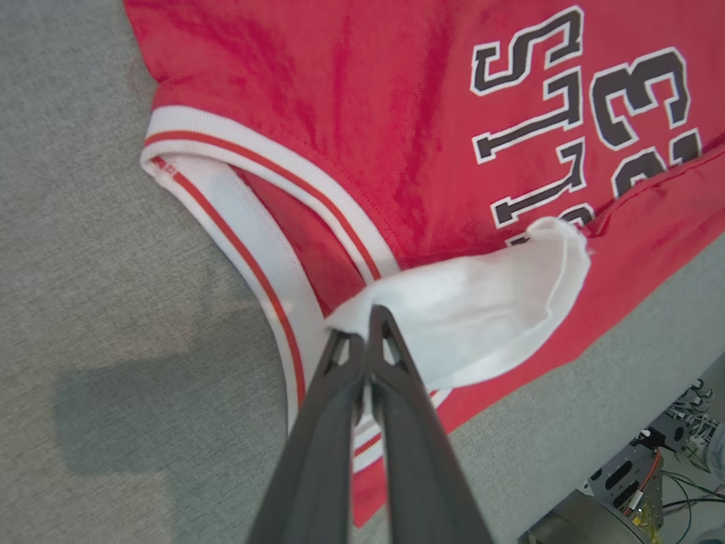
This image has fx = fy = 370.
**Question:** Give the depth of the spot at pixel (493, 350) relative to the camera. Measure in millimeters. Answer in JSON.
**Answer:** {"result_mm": 133}

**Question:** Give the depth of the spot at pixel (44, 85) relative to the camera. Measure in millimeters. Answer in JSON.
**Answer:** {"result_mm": 138}

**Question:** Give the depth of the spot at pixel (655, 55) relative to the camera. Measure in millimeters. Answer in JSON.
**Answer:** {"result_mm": 213}

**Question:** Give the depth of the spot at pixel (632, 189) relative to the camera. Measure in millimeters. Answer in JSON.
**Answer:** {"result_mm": 202}

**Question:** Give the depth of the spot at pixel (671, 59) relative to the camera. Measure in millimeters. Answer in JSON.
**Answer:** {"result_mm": 216}

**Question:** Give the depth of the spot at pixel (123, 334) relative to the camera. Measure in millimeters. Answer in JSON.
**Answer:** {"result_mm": 145}

